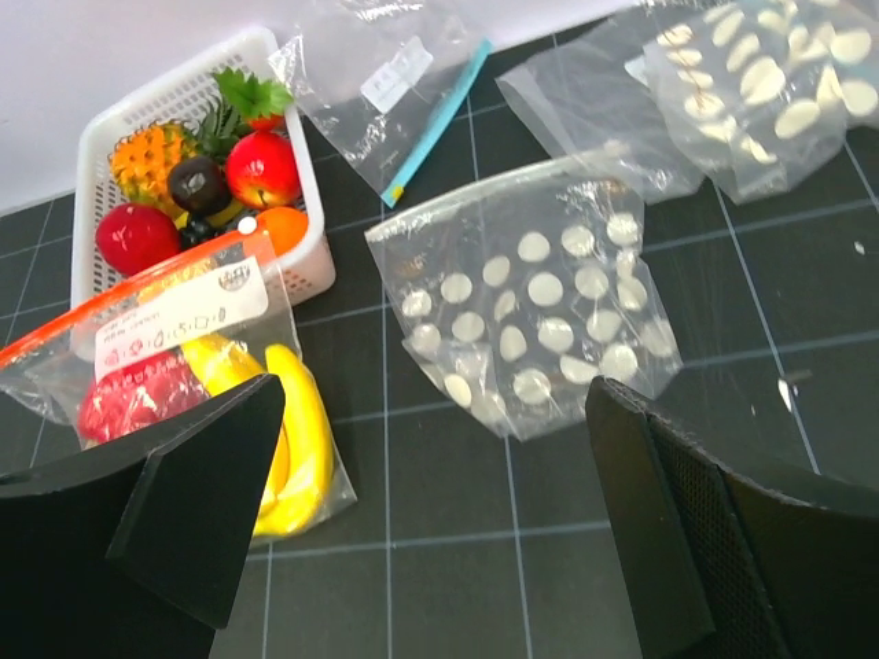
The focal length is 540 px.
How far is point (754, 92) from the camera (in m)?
0.400
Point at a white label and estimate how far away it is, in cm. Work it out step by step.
Pixel: (227, 295)
Edge pixels: (95, 349), (262, 282)
Span in pixels = sqrt((262 - 95)^2 + (349 - 282)^2) = 180 px
Actual span: about 13.9 cm
Distance from the camera = focal length * actual span / span in pixels = 540 * 13.9 / 180 = 41.7 cm
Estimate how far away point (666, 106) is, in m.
0.447
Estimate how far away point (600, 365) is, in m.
0.416
